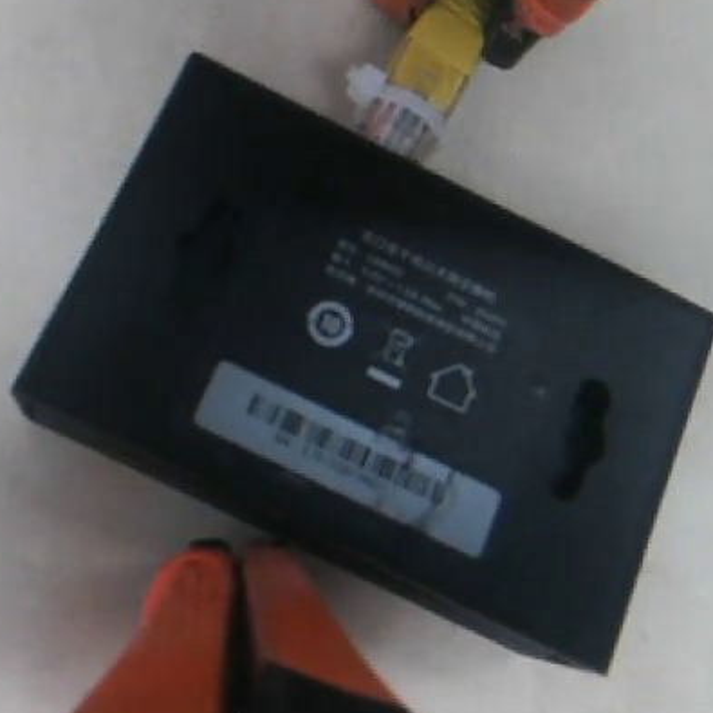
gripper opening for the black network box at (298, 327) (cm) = 5.3
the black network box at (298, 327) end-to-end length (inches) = 3.2
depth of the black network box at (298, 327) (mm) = 116
